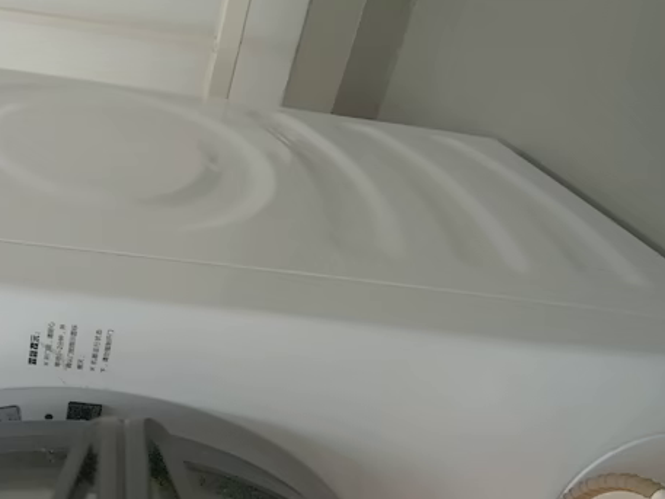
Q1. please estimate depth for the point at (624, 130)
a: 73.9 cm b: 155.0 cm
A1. a

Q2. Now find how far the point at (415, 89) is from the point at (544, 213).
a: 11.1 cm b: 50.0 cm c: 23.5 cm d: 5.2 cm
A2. b

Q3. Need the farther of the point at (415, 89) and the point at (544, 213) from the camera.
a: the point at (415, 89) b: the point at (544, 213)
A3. a

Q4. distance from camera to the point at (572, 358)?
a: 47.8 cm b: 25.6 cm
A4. a

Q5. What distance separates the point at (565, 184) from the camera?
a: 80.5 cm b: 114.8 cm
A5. a

